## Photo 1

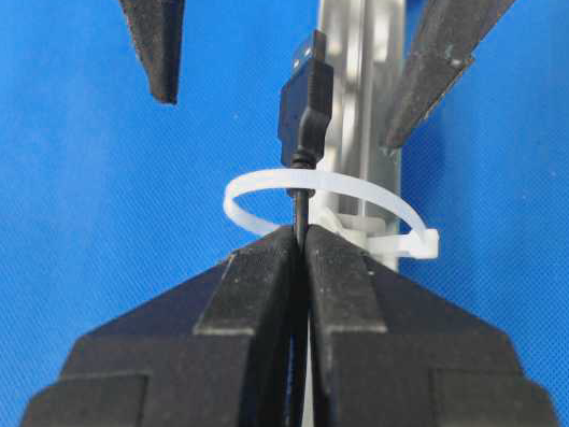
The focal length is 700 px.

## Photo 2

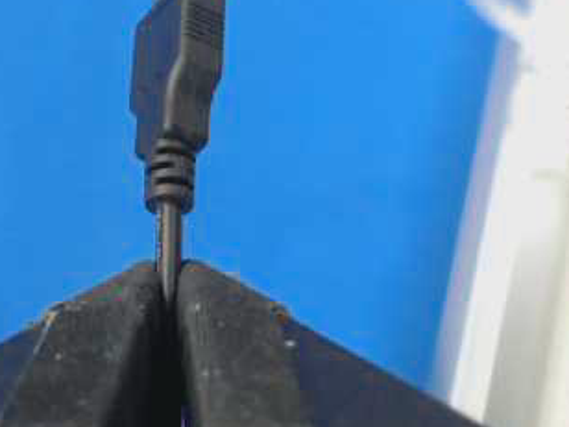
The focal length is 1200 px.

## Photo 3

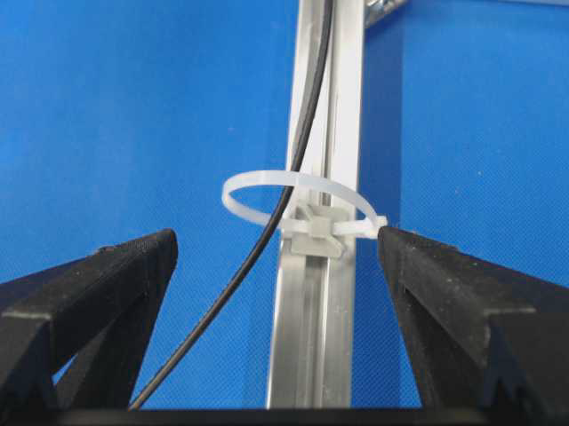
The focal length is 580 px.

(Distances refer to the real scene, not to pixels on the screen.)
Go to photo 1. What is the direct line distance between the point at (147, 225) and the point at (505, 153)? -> Best guess: 0.130 m.
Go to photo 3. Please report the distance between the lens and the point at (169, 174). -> Its depth is about 0.264 m.
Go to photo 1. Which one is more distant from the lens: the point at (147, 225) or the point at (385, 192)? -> The point at (147, 225) is further.
